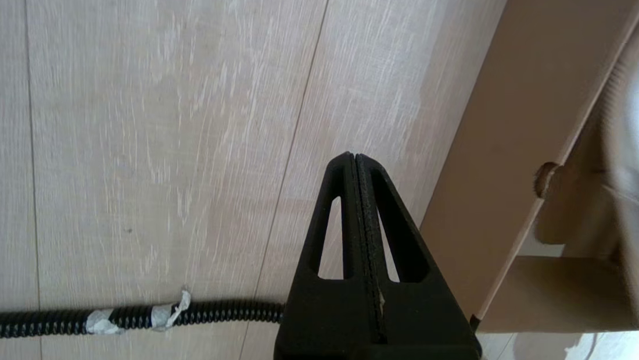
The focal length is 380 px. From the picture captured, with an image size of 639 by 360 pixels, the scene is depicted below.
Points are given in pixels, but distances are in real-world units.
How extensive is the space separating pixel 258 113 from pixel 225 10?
0.263 ft

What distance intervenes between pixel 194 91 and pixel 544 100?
25.7 cm

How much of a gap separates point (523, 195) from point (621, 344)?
576 mm

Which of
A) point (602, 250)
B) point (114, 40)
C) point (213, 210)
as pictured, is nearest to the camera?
point (114, 40)

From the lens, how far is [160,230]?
0.34 metres

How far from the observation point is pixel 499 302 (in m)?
0.35

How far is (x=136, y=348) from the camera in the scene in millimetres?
397

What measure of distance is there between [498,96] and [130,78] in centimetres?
28.9

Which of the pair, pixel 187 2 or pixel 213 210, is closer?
pixel 187 2

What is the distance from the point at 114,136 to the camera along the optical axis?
29.7 centimetres

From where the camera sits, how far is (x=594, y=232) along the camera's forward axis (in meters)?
0.46

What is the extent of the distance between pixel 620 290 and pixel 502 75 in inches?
11.53

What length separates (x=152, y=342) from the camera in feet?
1.31

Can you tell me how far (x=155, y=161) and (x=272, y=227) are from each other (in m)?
0.12

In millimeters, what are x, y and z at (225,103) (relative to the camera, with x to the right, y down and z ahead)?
(-76, -62, 305)

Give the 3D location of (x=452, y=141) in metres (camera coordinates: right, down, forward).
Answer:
(0.128, -0.037, 0.370)

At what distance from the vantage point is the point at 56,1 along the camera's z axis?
249 millimetres

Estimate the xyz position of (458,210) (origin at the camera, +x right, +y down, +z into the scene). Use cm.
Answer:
(12.7, 2.8, 35.2)

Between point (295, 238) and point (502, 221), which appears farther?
point (295, 238)

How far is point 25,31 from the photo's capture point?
0.829 ft

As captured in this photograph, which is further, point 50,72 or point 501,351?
point 501,351

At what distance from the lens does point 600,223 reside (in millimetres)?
459

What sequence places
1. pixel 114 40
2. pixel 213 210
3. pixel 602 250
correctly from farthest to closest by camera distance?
pixel 602 250, pixel 213 210, pixel 114 40
